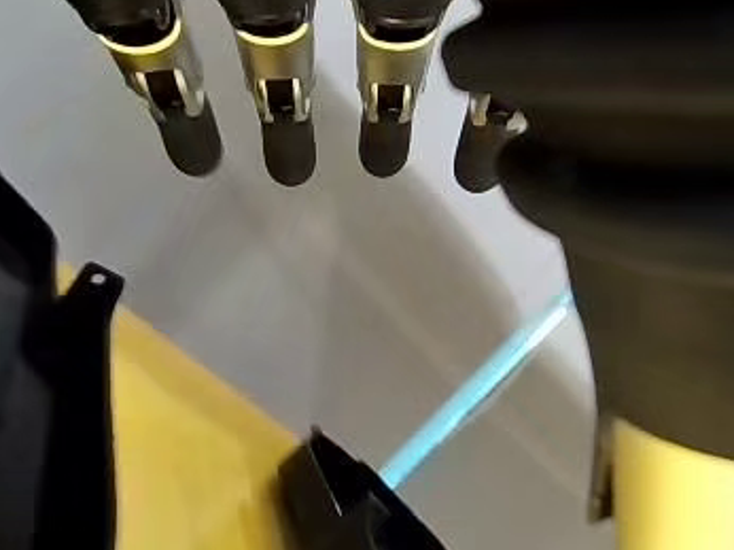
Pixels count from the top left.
- Please tell me the depth of the spot at pixel <698, 370> as seen from the camera. Roughly is fine.
- 0.07 metres.
- the spot at pixel <160, 73> vs the spot at pixel <605, 332>, which is further away
a) the spot at pixel <160, 73> b) the spot at pixel <605, 332>
- a
- What's the spatial distance between the spot at pixel <605, 332> and the spot at pixel <177, 41>?
a) 0.20 metres b) 0.37 metres c) 0.11 metres
- c
- How far does the spot at pixel <535, 102> lie from the point of view of this shot?
a) 0.06 metres b) 0.04 metres c) 0.12 metres d) 0.02 metres
- a
- Let me check the distance from the spot at pixel <698, 370> to the spot at pixel <160, 73>.
a) 0.23 metres b) 0.13 metres
- b
